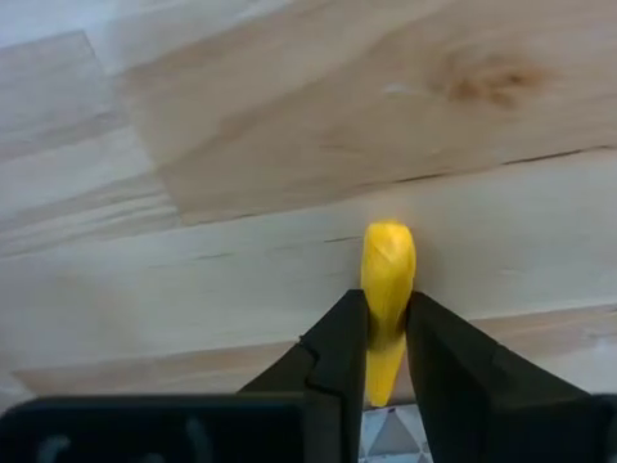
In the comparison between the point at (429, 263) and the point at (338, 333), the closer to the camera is the point at (338, 333).
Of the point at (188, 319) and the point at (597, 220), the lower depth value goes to the point at (597, 220).
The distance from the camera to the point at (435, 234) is 4 in.
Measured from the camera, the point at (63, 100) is 3 in away.
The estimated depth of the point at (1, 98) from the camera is 3 in.
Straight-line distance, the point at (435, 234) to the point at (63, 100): 3 in.
